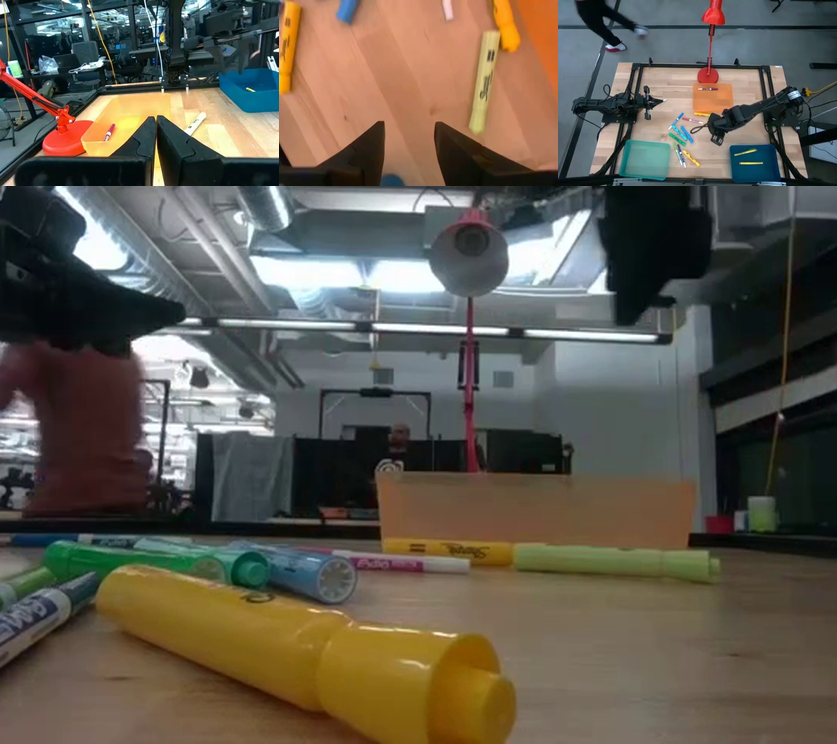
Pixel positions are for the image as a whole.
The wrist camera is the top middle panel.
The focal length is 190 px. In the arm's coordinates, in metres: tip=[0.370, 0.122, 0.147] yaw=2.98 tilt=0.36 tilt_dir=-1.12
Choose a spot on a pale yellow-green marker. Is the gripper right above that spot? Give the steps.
Pale yellow-green marker: at (484, 81)
Where the gripper would land: (424, 109)
Error right in the picture ≈ 0.068 m
Error up in the picture ≈ 0.035 m
Picture right, in the arm's axes = (cos(yaw), sin(yaw)) = (cos(2.98), sin(2.98)) = (-0.987, 0.161)
Picture up, in the arm's axes = (-sin(yaw), cos(yaw)) = (-0.161, -0.987)
Move = error right × picture right + error up × picture up = 0.068 × (-0.987, 0.161) + 0.035 × (-0.161, -0.987) = (-0.073, -0.024) m
New position = tip + move = (0.370, 0.122) + (-0.073, -0.024) = (0.297, 0.098) m
Distance to move = √((-0.073)² + (-0.024)²) = 0.077 m
Lined up (within 0.02 m)? 0.077 ≥ 0.02, so no
